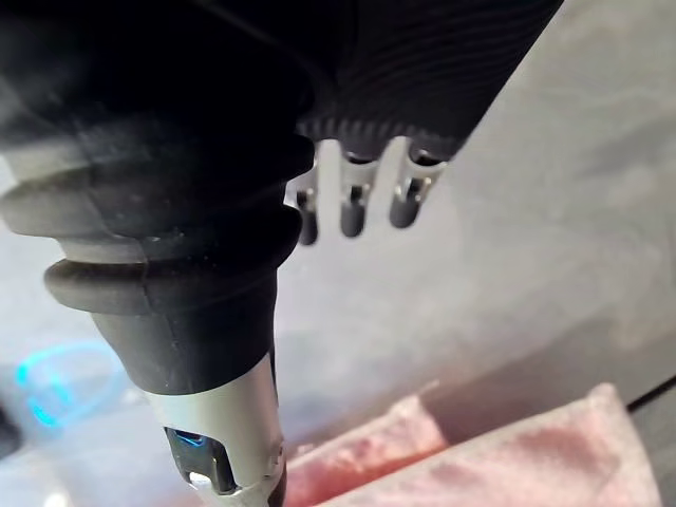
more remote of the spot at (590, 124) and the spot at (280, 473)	The spot at (590, 124)
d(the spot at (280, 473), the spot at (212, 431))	4 centimeters
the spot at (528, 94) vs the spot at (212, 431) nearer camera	The spot at (212, 431)
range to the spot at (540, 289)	33 centimeters
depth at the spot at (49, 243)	22 centimeters
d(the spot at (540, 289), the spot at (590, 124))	17 centimeters
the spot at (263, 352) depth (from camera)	8 centimeters
